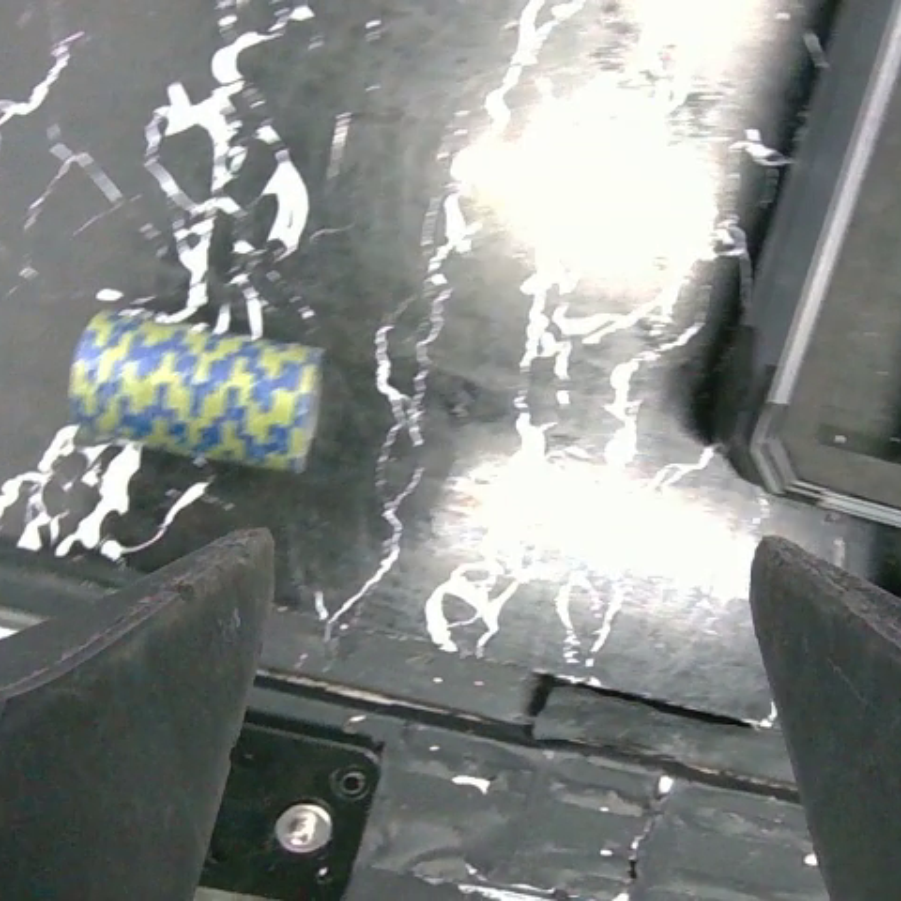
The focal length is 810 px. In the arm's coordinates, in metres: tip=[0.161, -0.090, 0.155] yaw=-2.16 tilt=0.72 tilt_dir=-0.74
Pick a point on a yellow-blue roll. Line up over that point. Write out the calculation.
Yellow-blue roll: at (188, 393)
Going straight down, the gripper lands at: (460, 443)
Error right in the picture ≈ -0.081 m
Error up in the picture ≈ 0.022 m
Picture right, in the arm's axes = (cos(yaw), sin(yaw)) = (cos(-2.16), sin(-2.16)) = (-0.556, -0.831)
Picture up, in the arm's axes = (-sin(yaw), cos(yaw)) = (0.831, -0.556)
Move = error right × picture right + error up × picture up = -0.081 × (-0.556, -0.831) + 0.022 × (0.831, -0.556) = (0.063, 0.055) m
New position = tip + move = (0.161, -0.090) + (0.063, 0.055) = (0.224, -0.035) m
Length of the move = √(0.063² + 0.055²) = 0.084 m
Already lined up (within 0.02 m)? 0.084 ≥ 0.02, so no
